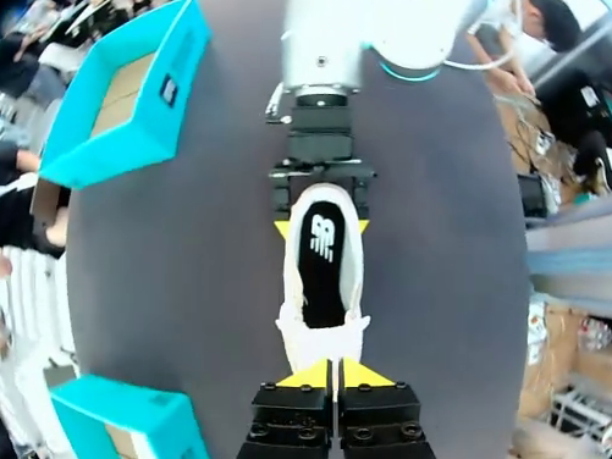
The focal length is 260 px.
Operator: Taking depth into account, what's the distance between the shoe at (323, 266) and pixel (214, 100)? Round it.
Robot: 37 cm
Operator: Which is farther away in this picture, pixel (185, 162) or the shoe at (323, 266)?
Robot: Pixel (185, 162)
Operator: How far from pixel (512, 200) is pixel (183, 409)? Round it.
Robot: 70 cm
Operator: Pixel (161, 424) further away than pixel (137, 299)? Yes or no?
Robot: No
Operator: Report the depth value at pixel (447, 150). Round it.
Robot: 39 cm
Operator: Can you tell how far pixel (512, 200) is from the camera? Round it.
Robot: 37 cm
